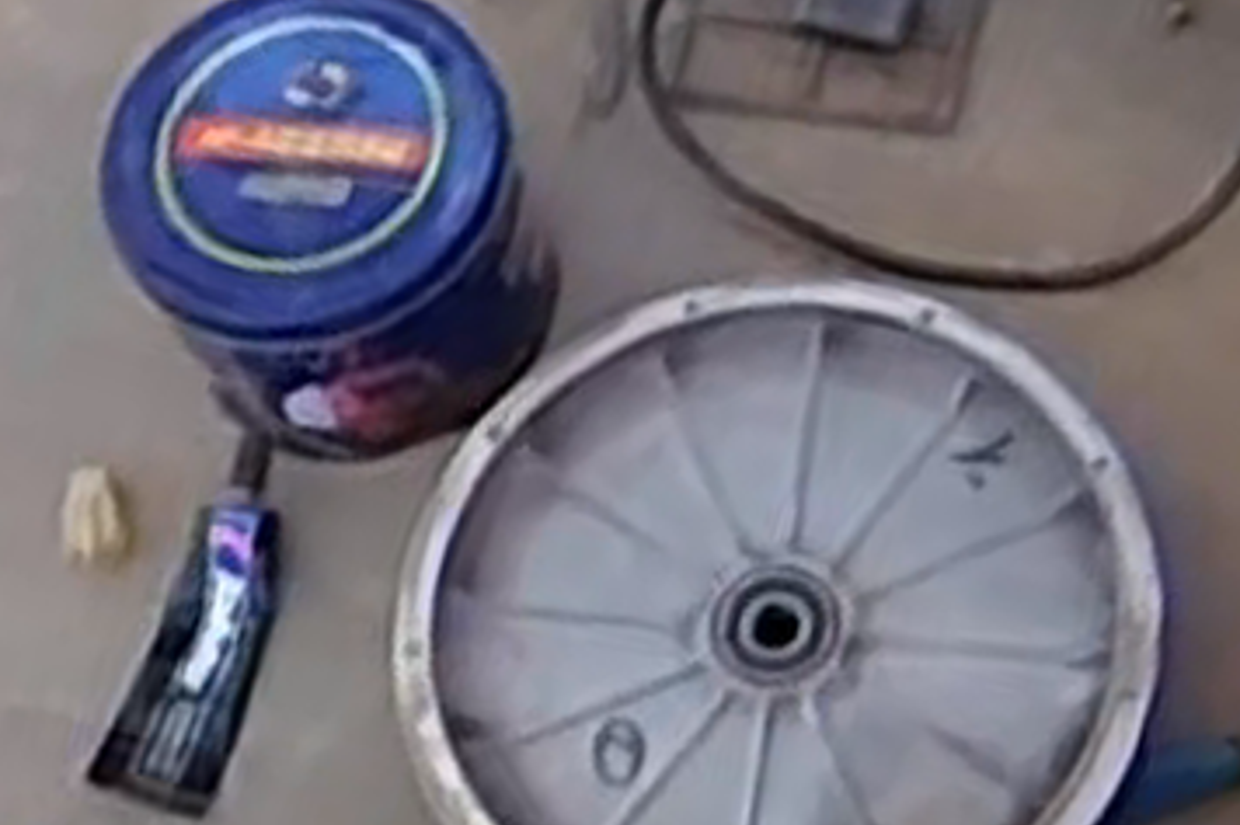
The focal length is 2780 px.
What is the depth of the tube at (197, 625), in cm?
87.2
